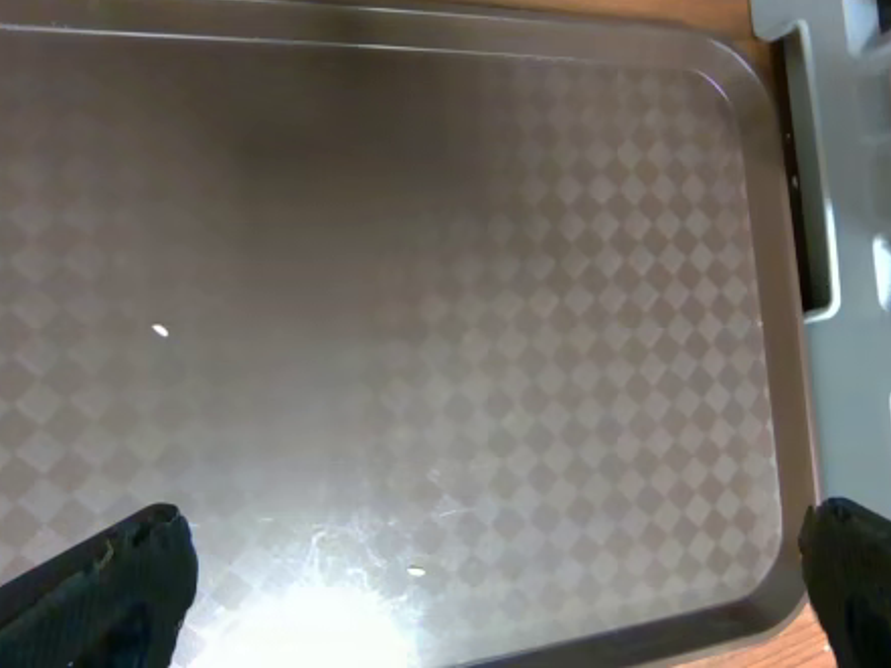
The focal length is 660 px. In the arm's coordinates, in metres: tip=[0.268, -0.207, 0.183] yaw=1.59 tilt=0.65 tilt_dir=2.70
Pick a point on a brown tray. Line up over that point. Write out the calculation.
Brown tray: at (318, 270)
Going straight down, the gripper lands at: (344, 435)
Gap right in the image ≈ -0.014 m
Gap up in the image ≈ 0.068 m
Image right, in the arm's axes = (cos(yaw), sin(yaw)) = (cos(1.59), sin(1.59)) = (-0.019, 1.000)
Image up, in the arm's axes = (-sin(yaw), cos(yaw)) = (-1.000, -0.019)
Move = gap right · image right + gap up · image up = -0.014 · (-0.019, 1.000) + 0.068 · (-1.000, -0.019) = (-0.068, -0.015) m
Target = tip + move = (0.268, -0.207) + (-0.068, -0.015) = (0.200, -0.222) m
Length of the move = √((-0.068)² + (-0.015)²) = 0.070 m
Lined up to begin with (within 0.02 m)? 0.070 ≥ 0.02, so no
